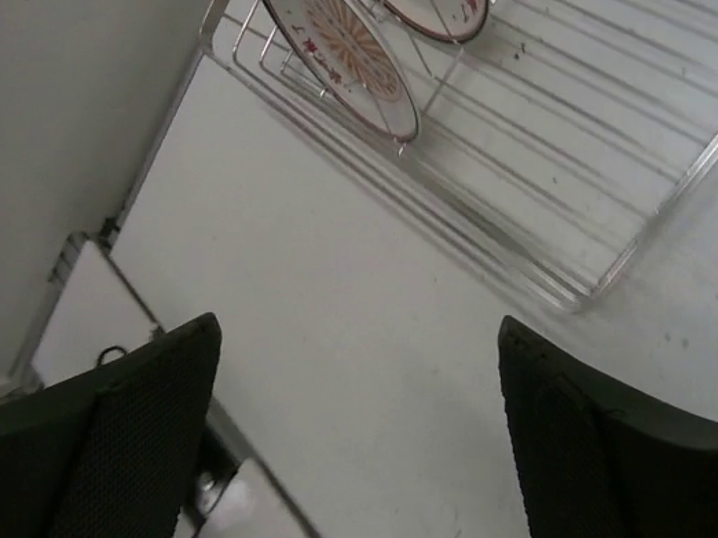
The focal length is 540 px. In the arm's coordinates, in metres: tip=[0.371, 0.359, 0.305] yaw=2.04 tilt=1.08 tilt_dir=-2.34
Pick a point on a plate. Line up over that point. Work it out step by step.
Plate: pixel (322, 22)
Where the gripper would land: (580, 325)
Gap right in the picture: about -0.160 m
Gap up in the picture: about 0.229 m
Picture right, in the arm's axes = (cos(yaw), sin(yaw)) = (cos(2.04), sin(2.04)) = (-0.452, 0.892)
Picture up, in the arm's axes = (-sin(yaw), cos(yaw)) = (-0.892, -0.452)
Move = gap right * picture right + gap up * picture up = -0.160 * (-0.452, 0.892) + 0.229 * (-0.892, -0.452) = (-0.132, -0.246) m
New position = tip + move = (0.371, 0.359) + (-0.132, -0.246) = (0.239, 0.113) m
Length of the move = sqrt((-0.132)^2 + (-0.246)^2) = 0.279 m
Already lined up (within 0.02 m)? 0.279 >= 0.02, so no
